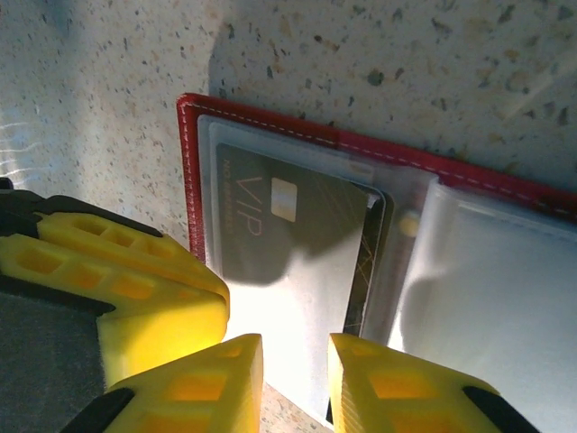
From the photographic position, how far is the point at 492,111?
6.5 centimetres

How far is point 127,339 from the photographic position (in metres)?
0.082

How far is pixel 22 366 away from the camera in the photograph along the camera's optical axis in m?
0.080

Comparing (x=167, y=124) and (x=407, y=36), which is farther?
(x=167, y=124)

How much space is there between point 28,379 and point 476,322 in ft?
0.327

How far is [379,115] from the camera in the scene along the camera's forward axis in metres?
0.079

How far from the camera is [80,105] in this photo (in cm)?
17.7

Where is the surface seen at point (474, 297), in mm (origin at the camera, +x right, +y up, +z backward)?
(36, -15, -69)

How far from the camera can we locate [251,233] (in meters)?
0.108

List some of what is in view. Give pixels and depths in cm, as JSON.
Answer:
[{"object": "dark red card holder", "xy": [186, 162], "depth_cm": 12.2}, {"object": "grey-silver credit card", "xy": [306, 271], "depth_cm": 9.9}]

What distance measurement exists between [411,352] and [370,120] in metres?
0.055

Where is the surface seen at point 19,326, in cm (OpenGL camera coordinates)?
(-5.9, -2.3, -7.7)

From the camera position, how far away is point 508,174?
0.218 ft

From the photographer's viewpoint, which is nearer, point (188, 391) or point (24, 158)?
point (188, 391)

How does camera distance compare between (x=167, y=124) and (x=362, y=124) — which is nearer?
(x=362, y=124)

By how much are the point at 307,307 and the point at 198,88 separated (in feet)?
0.254

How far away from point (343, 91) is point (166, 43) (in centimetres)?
7.0

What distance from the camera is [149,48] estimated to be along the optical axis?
123 mm
